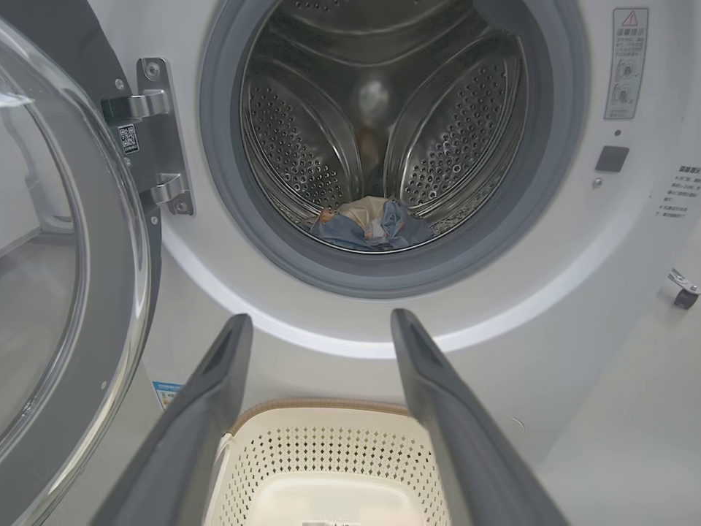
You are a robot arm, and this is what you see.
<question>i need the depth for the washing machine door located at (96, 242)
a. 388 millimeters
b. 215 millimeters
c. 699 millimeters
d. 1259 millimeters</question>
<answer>b</answer>
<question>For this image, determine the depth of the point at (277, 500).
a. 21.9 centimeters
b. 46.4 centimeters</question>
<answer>b</answer>
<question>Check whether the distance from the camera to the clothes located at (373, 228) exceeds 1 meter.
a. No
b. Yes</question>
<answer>a</answer>
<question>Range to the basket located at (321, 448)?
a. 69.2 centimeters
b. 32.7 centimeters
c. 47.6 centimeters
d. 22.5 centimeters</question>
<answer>c</answer>
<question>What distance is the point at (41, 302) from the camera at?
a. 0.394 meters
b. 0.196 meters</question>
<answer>b</answer>
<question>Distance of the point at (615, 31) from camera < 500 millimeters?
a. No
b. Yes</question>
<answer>b</answer>
